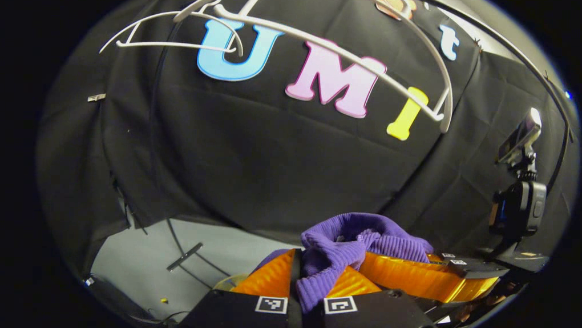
**Question:** I'm trying to figure out if pixel x=216, y=184 or pixel x=347, y=49 is closer to the camera. Which? Tell me briefly.
**Answer:** pixel x=347, y=49

**Question:** Need the closer of pixel x=231, y=255 and pixel x=406, y=131 to the camera. Tell me briefly.
**Answer:** Looks like pixel x=406, y=131.

**Question:** Please tell me the depth of pixel x=253, y=90 as seen from the camera. Tell me briefly.
**Answer:** Roughly 21.8 in from the viewpoint.

**Question:** Between pixel x=231, y=255 and pixel x=406, y=131, what's the distance? Tell me briefly.
**Answer:** About 39.2 in apart.

